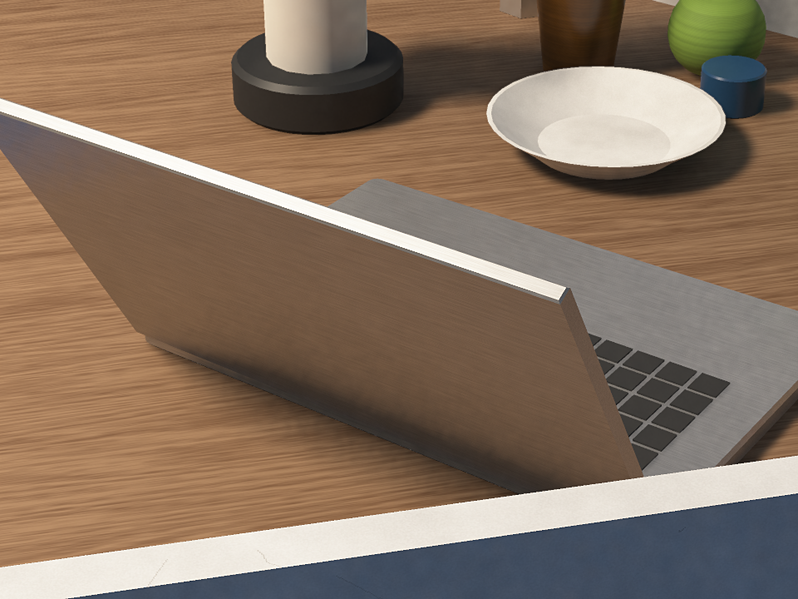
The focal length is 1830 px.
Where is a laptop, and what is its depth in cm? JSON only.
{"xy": [420, 315], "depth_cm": 76.4}
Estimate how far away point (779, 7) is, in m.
1.362
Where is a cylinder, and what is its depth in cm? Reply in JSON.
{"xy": [735, 85], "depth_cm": 122.8}
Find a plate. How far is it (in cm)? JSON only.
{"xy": [605, 120], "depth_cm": 123.3}
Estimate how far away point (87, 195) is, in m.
0.861
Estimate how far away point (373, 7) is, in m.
1.425
